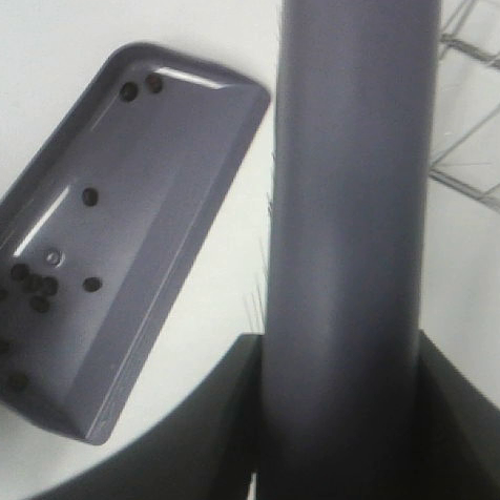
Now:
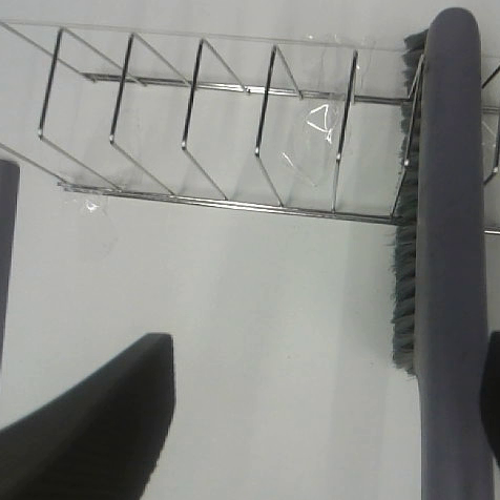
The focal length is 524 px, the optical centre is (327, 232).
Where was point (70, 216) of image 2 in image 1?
hidden
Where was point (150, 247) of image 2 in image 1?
[439, 240]
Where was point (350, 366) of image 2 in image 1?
out of view
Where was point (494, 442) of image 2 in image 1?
on the gripper
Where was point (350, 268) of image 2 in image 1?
out of view
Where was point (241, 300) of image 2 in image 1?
out of view
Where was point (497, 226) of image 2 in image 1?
out of view
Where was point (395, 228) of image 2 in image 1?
out of view
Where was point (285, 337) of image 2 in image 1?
out of view
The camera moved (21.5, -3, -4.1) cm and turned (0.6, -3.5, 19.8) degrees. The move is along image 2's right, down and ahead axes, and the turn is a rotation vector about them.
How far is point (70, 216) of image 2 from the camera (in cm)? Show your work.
Same point in image 1: hidden, so can't triangulate
Depth by eye ≈ 37.7 cm
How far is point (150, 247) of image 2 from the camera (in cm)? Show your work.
Same point in image 1: (439, 240)
Lens distortion: small
With the camera's turn undone = (439, 240) rotated by (-0.6, 3.5, -19.8) degrees = (469, 201)
Disparity in x = 469 - 150 = 319 px
Pixels from centre = 469 - 327 = 142 px
Depth = (focal length * move right - pixels from centre * move ahead) / disparity = (524 * 21.5 - 142 * (-4.1)) / 319 = (11266 - (-582.2)) / 319 = 11848.2 / 319 = 37.1 cm
